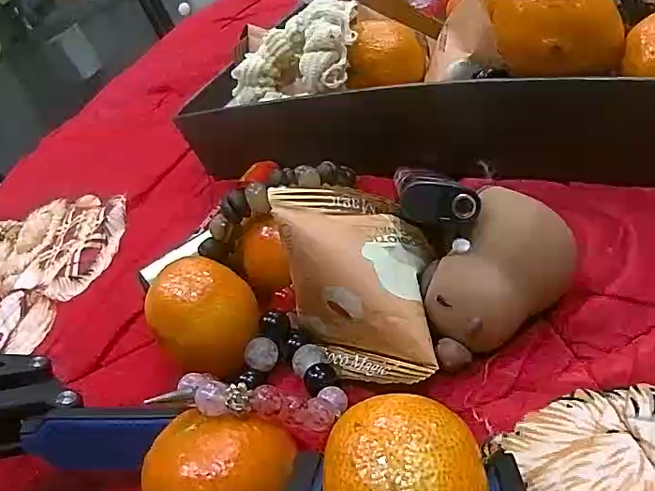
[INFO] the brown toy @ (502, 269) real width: 3 centimeters.
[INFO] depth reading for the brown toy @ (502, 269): 14 centimeters.
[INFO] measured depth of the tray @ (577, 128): 17 centimeters.
